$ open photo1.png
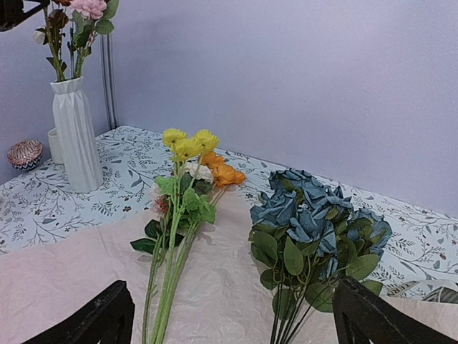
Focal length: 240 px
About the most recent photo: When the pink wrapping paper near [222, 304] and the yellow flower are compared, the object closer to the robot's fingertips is the pink wrapping paper.
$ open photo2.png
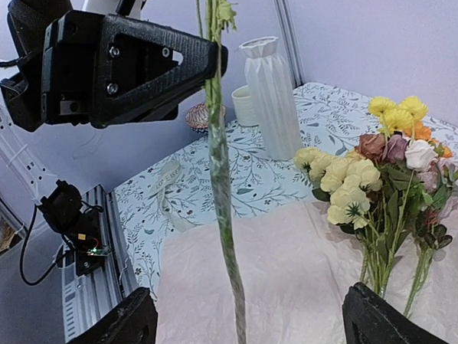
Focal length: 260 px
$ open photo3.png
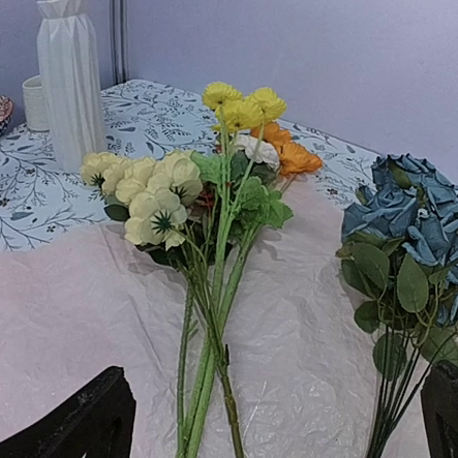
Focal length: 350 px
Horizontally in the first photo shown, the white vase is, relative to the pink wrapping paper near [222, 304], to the left.
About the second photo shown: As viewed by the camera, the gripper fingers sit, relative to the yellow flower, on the left.
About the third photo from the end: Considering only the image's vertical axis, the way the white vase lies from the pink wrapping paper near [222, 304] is up.
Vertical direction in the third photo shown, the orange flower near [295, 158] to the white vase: up.
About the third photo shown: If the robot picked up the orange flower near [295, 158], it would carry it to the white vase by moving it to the left in the frame.
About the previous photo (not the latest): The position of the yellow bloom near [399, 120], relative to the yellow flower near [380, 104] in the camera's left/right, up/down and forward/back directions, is 1.1 inches to the right, 1.1 inches down and 0.6 inches back.
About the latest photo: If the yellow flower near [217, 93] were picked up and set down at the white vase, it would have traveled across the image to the left.
